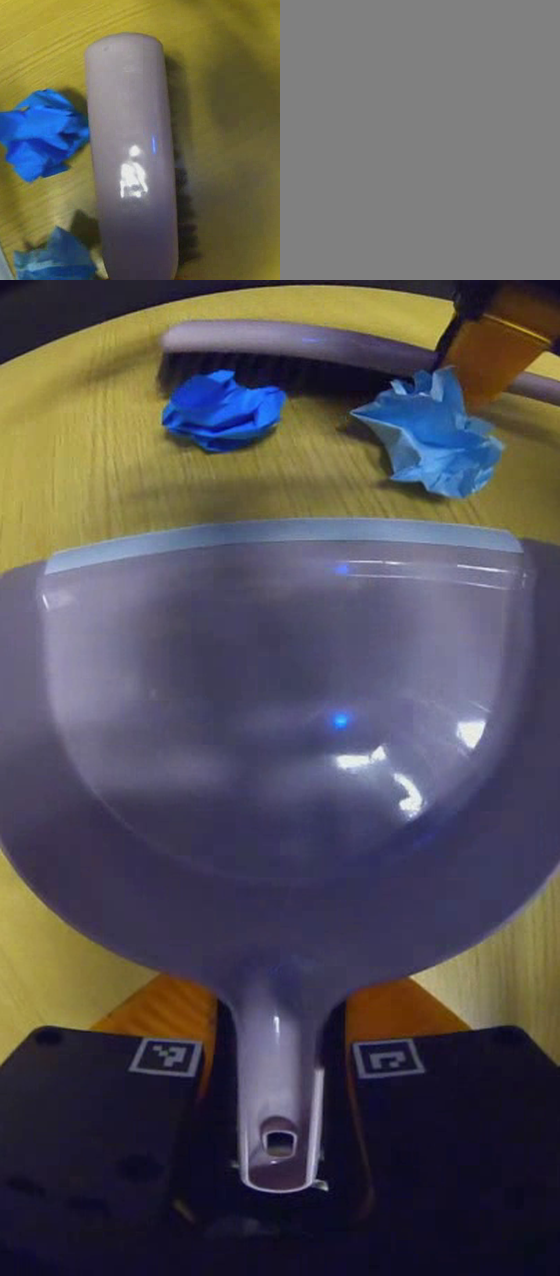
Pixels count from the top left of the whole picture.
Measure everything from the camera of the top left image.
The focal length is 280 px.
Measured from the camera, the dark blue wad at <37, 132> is 13.5 centimetres away.
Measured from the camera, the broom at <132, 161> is 9.9 centimetres away.
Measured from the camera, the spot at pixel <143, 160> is 9.9 centimetres away.
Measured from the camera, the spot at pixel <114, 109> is 10.1 centimetres away.
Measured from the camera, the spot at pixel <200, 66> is 15.6 centimetres away.
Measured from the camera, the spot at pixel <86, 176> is 15.7 centimetres away.
